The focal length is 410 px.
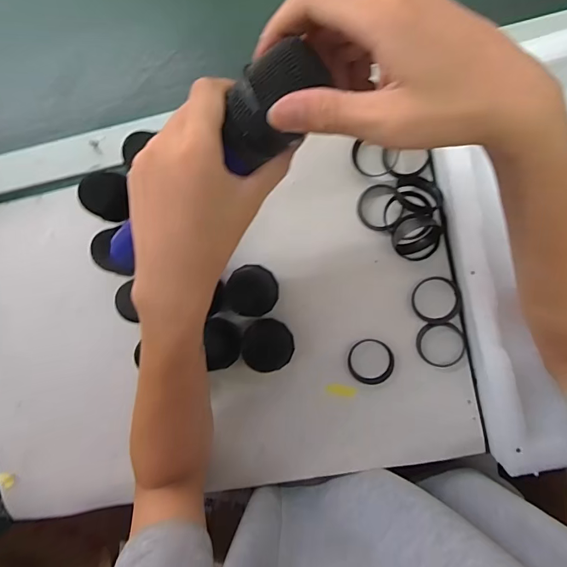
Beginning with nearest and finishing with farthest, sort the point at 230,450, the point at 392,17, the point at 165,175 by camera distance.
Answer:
1. the point at 392,17
2. the point at 165,175
3. the point at 230,450

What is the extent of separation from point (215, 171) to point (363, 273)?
0.711 ft

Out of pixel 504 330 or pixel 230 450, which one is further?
pixel 230 450

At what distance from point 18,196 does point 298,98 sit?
37.8cm

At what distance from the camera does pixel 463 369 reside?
39.0 cm

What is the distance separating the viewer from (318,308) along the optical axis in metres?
0.406

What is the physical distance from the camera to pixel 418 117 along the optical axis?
19.2 cm

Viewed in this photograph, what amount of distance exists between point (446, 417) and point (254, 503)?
0.206 meters

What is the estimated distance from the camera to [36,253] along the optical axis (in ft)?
1.452

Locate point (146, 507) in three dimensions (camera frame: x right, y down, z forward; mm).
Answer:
(-120, 196, 356)

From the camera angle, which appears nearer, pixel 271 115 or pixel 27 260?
pixel 271 115

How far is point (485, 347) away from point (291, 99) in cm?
27.4

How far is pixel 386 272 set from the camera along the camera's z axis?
395 millimetres

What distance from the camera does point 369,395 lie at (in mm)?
403

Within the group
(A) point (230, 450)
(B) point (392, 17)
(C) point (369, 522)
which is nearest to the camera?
(B) point (392, 17)

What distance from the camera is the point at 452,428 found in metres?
0.395

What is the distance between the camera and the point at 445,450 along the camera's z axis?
15.62 inches

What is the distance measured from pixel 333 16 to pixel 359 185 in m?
0.206

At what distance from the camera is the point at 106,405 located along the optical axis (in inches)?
19.41

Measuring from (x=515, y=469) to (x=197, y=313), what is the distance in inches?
12.11

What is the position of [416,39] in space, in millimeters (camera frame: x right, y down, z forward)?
(59, -108, 181)

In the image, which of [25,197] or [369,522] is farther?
[25,197]

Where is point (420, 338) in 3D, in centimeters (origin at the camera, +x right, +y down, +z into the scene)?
(13.2, 5.3, 39.3)
